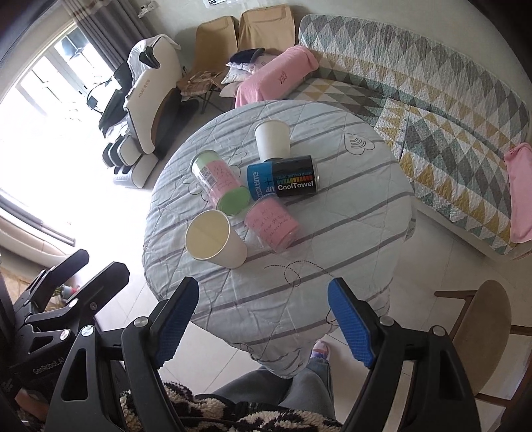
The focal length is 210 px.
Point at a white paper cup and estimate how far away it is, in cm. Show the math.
Pixel: (211, 240)
Opposite edges: (196, 217), (230, 268)
Span in pixels = √((230 − 196)² + (268 − 217)²) = 61 px
True span ≈ 9.1 cm
Depth = focal length × true span / span in pixels = 210 × 9.1 / 61 = 31.3 cm
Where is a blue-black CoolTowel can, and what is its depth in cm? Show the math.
Pixel: (292, 176)
Opposite edges: (247, 181), (317, 173)
Span in pixels = √((317 − 247)² + (181 − 173)²) = 70 px
True span ≈ 10.9 cm
Depth = focal length × true span / span in pixels = 210 × 10.9 / 70 = 32.7 cm
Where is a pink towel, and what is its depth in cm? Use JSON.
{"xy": [283, 74], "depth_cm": 86.0}
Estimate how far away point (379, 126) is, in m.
0.763
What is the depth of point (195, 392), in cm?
86.5
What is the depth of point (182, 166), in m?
0.464
